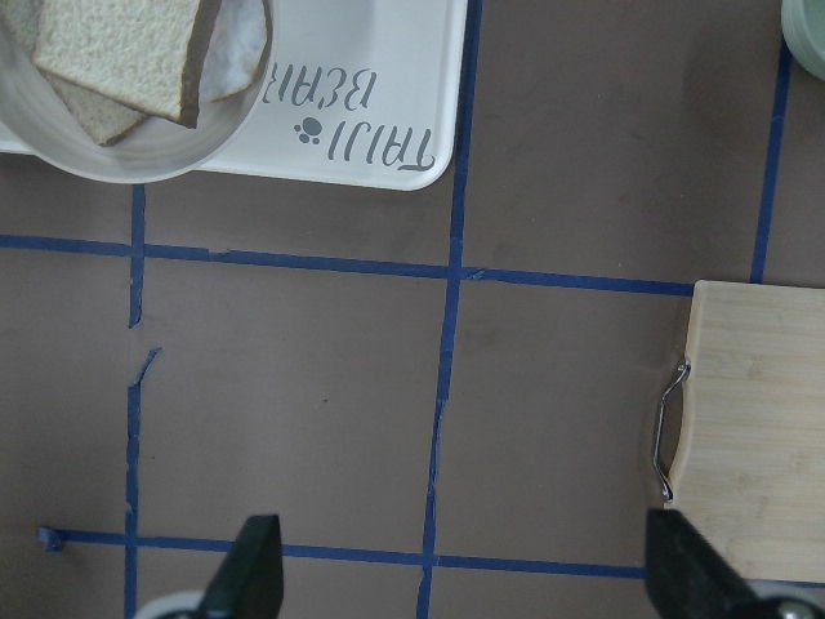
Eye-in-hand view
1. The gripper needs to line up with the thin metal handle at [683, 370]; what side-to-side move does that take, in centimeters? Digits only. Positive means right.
19.7
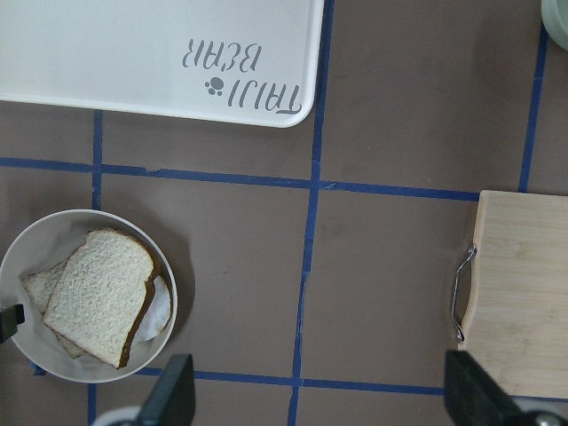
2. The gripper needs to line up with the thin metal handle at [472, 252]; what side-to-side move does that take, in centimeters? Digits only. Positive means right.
19.9
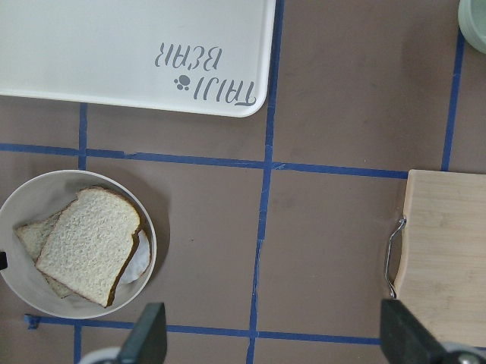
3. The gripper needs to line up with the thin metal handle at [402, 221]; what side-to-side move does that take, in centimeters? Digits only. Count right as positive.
19.7
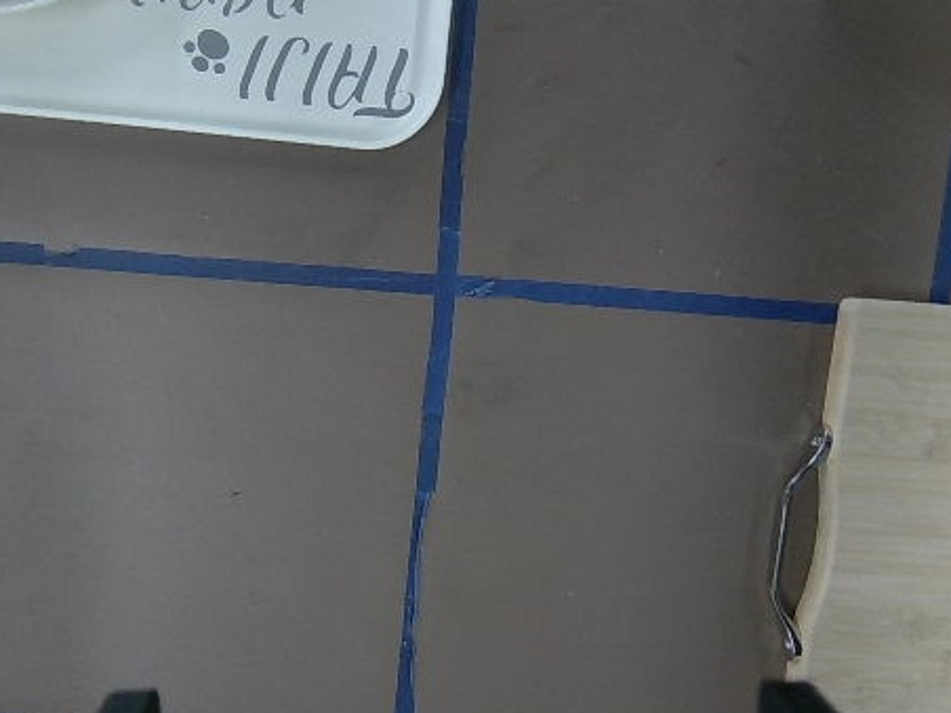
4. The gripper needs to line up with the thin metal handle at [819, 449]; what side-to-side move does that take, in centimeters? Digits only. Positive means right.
19.7
